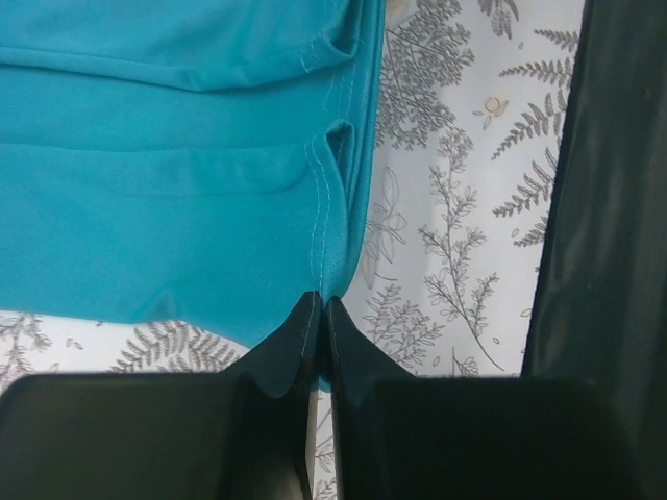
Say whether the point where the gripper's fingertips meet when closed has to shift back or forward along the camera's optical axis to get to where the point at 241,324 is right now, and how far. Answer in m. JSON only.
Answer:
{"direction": "forward", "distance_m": 0.062}

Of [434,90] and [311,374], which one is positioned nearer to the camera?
[311,374]

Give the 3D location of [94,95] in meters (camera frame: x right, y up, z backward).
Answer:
(-0.121, 0.083, -0.213)

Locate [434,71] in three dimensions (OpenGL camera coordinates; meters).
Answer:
(0.057, 0.095, -0.211)

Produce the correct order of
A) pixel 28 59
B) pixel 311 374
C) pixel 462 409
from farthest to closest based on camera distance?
1. pixel 28 59
2. pixel 311 374
3. pixel 462 409

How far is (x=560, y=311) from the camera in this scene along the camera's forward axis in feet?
0.705

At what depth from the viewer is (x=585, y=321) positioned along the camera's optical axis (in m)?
0.215

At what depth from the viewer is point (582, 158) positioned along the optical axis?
211 mm

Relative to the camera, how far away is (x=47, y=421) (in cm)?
3.1

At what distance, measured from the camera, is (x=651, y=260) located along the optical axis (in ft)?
0.697

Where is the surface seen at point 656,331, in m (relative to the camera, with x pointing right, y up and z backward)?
(0.175, -0.041, -0.214)

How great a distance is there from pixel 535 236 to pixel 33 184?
266 mm

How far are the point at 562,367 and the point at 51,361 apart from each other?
27.8cm

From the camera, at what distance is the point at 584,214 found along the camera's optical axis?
8.37 inches

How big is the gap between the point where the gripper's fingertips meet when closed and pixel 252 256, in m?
0.072

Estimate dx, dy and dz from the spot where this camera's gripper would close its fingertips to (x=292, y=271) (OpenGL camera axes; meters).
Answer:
(-0.015, 0.009, -0.057)

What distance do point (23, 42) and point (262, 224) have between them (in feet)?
0.513

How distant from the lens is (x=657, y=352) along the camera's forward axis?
0.214m

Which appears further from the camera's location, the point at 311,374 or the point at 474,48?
the point at 474,48

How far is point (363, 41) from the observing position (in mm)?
199

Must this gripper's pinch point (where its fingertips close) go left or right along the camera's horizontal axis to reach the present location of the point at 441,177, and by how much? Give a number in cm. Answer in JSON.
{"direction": "right", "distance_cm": 6.2}

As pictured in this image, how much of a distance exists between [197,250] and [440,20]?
174 millimetres

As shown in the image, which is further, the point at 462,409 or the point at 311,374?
the point at 311,374

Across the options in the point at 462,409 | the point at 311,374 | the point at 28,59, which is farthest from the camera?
the point at 28,59

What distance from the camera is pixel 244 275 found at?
0.689ft

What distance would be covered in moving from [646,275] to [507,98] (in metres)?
0.119
